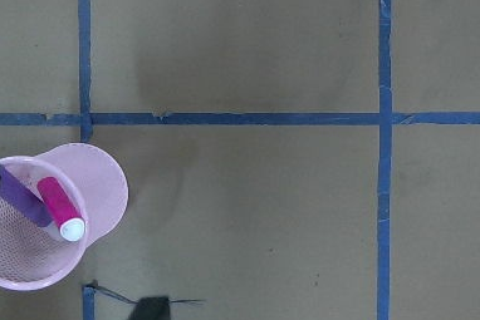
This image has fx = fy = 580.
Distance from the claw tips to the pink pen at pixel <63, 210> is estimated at 283 millimetres.
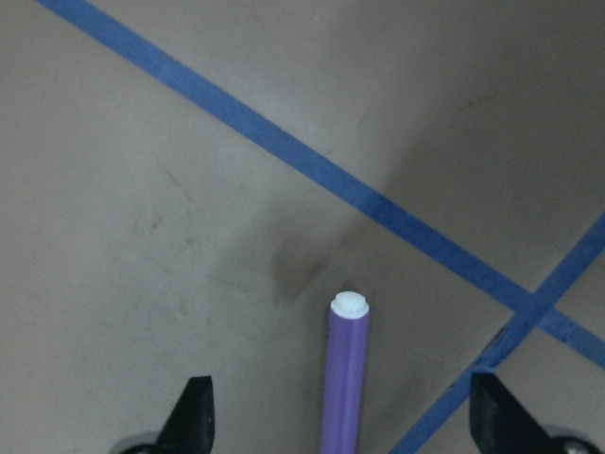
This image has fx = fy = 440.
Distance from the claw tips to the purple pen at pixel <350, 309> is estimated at 29 millimetres.
